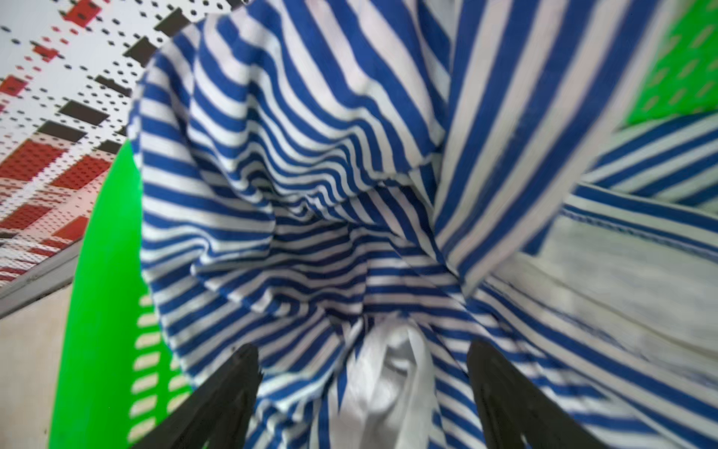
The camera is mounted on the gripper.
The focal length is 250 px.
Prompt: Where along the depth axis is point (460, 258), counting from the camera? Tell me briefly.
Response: Somewhere near 9.0 centimeters.

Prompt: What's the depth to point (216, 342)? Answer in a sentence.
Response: Point (216, 342) sits about 10.4 centimeters away.

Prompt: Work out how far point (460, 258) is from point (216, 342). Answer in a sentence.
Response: It's about 10.3 centimeters.

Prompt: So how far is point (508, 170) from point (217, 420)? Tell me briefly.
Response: About 10.2 centimeters, straight-line.

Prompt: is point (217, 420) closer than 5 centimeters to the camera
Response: no

